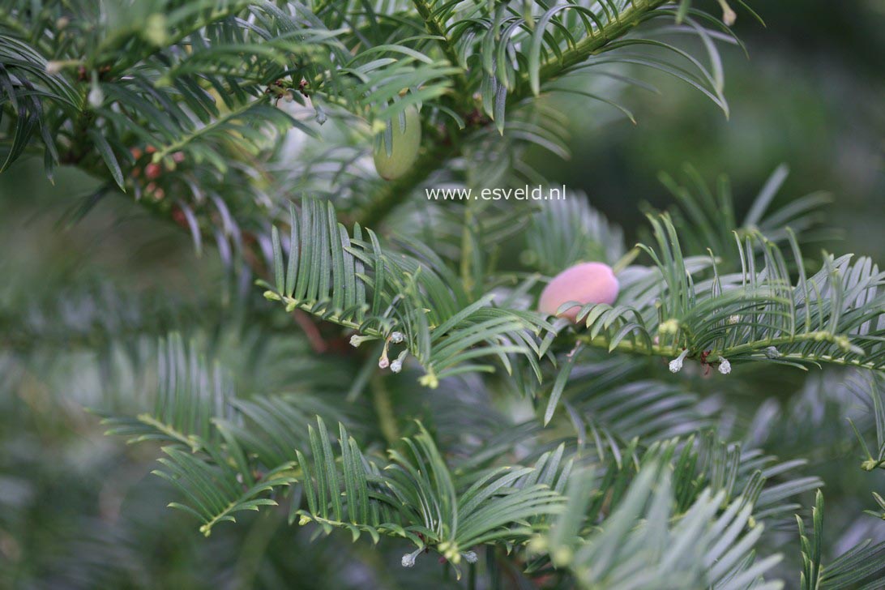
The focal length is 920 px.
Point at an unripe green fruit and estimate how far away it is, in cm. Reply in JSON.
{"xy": [399, 146], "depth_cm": 26.7}
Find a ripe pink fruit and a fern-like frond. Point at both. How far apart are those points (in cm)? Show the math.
Ripe pink fruit: at (579, 288), depth ≈ 27.5 cm
Fern-like frond: at (395, 297), depth ≈ 24.2 cm
Offset across the image ≈ 5.4 cm
Depth offset = 27.5 − 24.2 = 3.3 cm
Straight-line distance = √(offset across the image² + depth offset²) = √(5.4² + 3.3²) = 6.3 cm
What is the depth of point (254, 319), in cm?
37.2
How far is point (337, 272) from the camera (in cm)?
24.7
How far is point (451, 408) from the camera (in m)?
0.334
